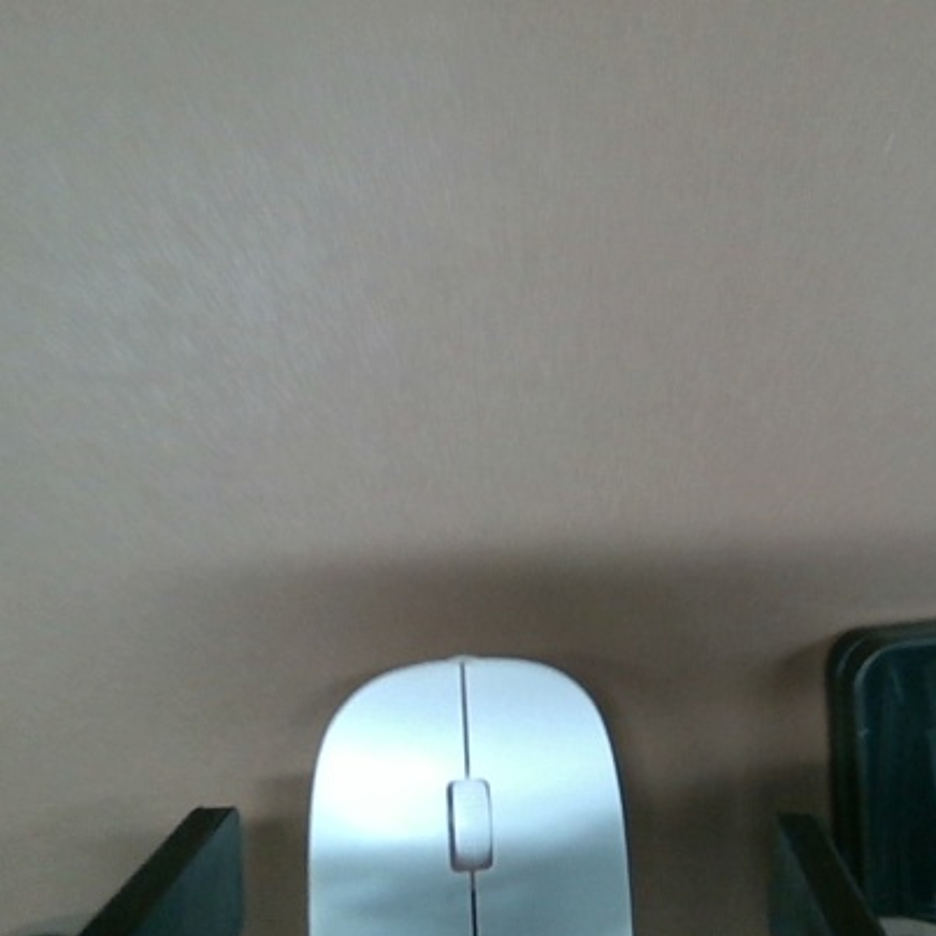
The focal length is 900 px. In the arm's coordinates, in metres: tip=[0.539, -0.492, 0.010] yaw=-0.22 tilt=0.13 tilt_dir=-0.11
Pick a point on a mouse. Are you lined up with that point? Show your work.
Mouse: pixel (472, 918)
Where the gripper would land: (508, 833)
Gap right in the picture ≈ -0.007 m
Gap up in the picture ≈ -0.015 m
Picture right, in the arm's axes = (cos(yaw), sin(yaw)) = (cos(-0.22), sin(-0.22)) = (0.976, -0.218)
Picture up, in the arm's axes = (-sin(yaw), cos(yaw)) = (0.218, 0.976)
Move = gap right × picture right + gap up × picture up = -0.007 × (0.976, -0.218) + (-0.015) × (0.218, 0.976) = (-0.010, -0.013) m
Target = tip + move = (0.539, -0.492) + (-0.010, -0.013) = (0.529, -0.505) m
Distance to move = √((-0.010)² + (-0.013)²) = 0.016 m
Lined up (within 0.02 m)? 0.016 < 0.02, so yes
